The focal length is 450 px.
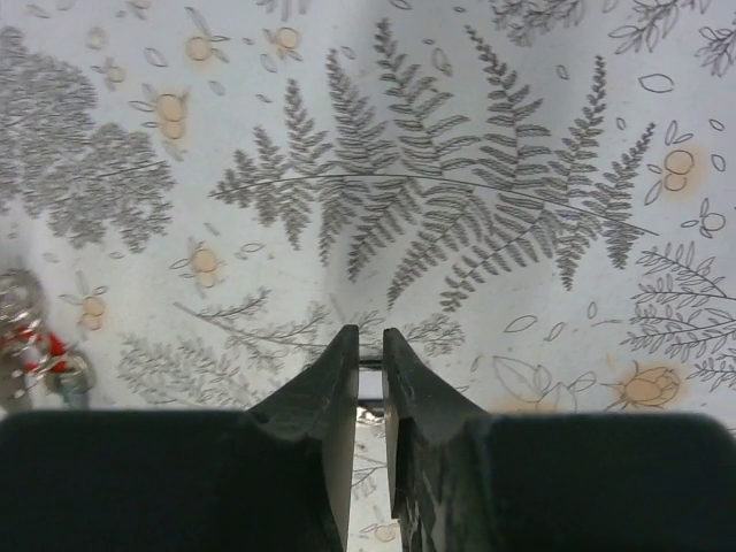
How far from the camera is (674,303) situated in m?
0.160

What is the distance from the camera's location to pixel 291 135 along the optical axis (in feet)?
0.539

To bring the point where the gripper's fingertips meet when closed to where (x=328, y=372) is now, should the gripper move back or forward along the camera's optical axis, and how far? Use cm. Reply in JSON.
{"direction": "back", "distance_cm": 4.8}

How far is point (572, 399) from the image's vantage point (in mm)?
176

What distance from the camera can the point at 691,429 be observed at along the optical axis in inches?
1.35

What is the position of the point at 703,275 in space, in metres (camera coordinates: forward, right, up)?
(0.156, 0.116, 0.002)

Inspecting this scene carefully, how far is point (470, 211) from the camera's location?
162mm

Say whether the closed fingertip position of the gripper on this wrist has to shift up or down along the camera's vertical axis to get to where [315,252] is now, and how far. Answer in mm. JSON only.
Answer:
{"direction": "up", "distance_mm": 30}

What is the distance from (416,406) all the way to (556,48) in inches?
4.98

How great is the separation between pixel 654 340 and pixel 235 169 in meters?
0.170

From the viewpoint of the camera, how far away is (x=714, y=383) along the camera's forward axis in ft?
0.545

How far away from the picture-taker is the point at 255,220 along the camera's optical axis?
0.575 feet

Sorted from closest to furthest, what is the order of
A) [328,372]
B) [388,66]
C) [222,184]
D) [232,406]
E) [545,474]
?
[545,474] < [328,372] < [388,66] < [222,184] < [232,406]

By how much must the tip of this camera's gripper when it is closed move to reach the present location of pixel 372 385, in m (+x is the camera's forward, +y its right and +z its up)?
(0.039, 0.001, -0.025)

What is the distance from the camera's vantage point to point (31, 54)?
0.559 feet

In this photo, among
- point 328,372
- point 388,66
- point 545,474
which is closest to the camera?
point 545,474

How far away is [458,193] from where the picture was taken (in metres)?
0.161

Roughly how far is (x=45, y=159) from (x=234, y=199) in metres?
0.082

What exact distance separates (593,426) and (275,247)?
0.156 metres

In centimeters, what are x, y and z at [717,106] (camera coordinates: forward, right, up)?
(14.1, 10.9, 5.5)

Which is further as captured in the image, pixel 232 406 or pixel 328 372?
pixel 232 406

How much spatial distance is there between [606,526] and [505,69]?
14.9cm

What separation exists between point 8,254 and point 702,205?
0.277 meters

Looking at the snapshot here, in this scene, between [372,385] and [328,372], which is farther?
[372,385]

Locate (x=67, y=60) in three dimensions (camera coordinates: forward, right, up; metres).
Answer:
(0.169, -0.116, 0.084)

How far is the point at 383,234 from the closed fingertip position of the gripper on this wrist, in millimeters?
42

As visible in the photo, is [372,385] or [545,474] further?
[372,385]
